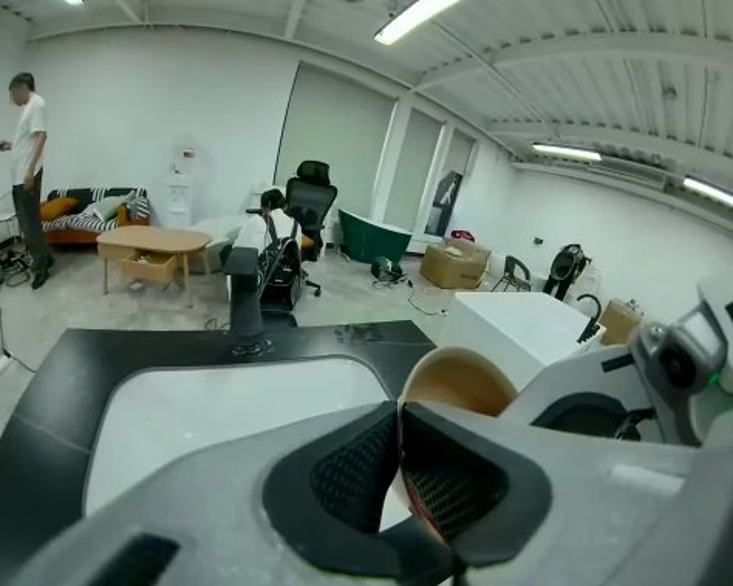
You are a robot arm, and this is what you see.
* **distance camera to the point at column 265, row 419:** 0.32 metres
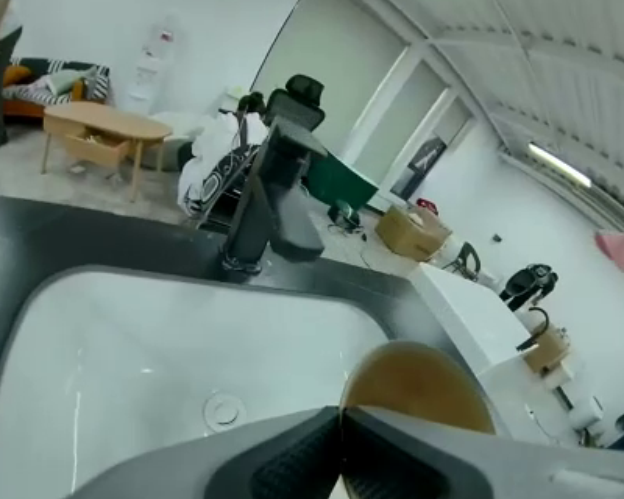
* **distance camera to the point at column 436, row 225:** 2.98 metres
